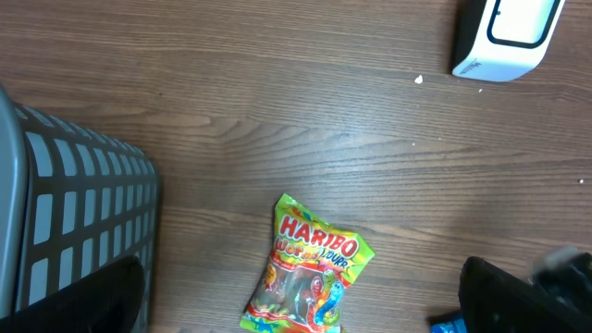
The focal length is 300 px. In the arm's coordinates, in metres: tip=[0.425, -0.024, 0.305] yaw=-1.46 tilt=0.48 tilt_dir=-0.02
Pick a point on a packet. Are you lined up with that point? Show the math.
Packet: at (321, 254)
Where the gripper would land: (281, 197)
Error right in the image ~ 0.050 m
Error up in the image ~ -0.069 m
Image right, in the arm's axes = (cos(yaw), sin(yaw)) = (cos(-1.46), sin(-1.46)) = (0.111, -0.994)
Image up, in the arm's axes = (-sin(yaw), cos(yaw)) = (0.994, 0.111)
Move = error right * image right + error up * image up = 0.050 * (0.111, -0.994) + (-0.069) * (0.994, 0.111) = (-0.063, -0.057) m
Target = tip + move = (0.425, -0.024) + (-0.063, -0.057) = (0.362, -0.081) m
Distance to move = sqrt((-0.063)**2 + (-0.057)**2) = 0.085 m
Lined up (within 0.02 m)? 0.085 >= 0.02, so no
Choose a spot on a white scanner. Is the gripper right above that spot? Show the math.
White scanner: at (506, 29)
Where the gripper would land: (281, 197)
Error right in the image ~ 0.258 m
Error up in the image ~ 0.204 m
Image right, in the arm's axes = (cos(yaw), sin(yaw)) = (cos(-1.46), sin(-1.46)) = (0.111, -0.994)
Image up, in the arm's axes = (-sin(yaw), cos(yaw)) = (0.994, 0.111)
Move = error right * image right + error up * image up = 0.258 * (0.111, -0.994) + 0.204 * (0.994, 0.111) = (0.231, -0.234) m
Target = tip + move = (0.425, -0.024) + (0.231, -0.234) = (0.656, -0.258) m
Distance to move = sqrt(0.231**2 + (-0.234)**2) = 0.329 m
Lined up (within 0.02 m)? 0.329 >= 0.02, so no
